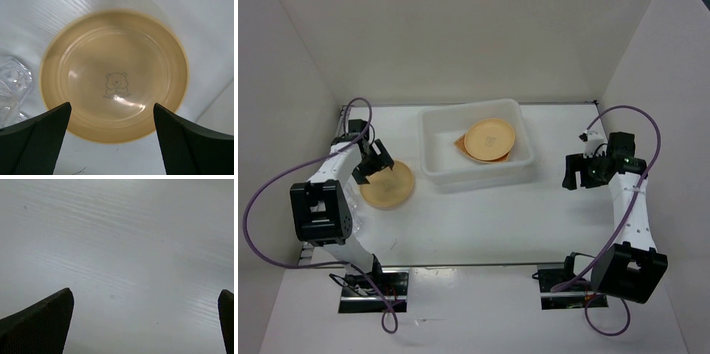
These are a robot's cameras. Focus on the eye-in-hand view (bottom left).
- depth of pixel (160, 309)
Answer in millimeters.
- ~321 millimetres
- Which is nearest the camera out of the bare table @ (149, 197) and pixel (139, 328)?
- the bare table @ (149, 197)
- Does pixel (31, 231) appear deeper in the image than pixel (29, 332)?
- yes
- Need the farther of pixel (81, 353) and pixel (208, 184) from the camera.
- pixel (81, 353)
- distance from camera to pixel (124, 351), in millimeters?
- ~350 millimetres
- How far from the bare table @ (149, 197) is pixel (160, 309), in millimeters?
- ~126 millimetres
